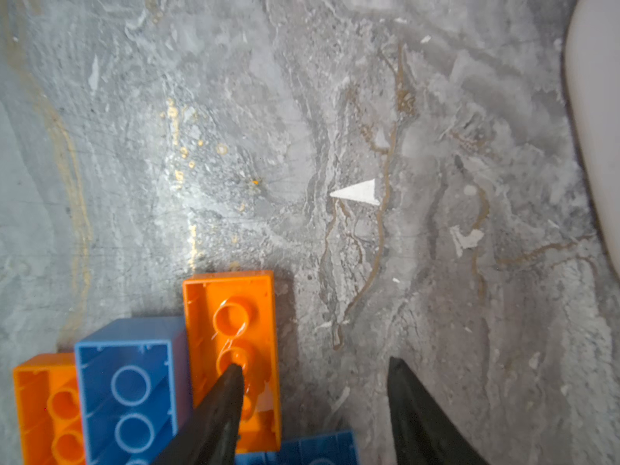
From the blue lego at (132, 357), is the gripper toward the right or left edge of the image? Right.
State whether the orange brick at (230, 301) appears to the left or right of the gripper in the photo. Left.
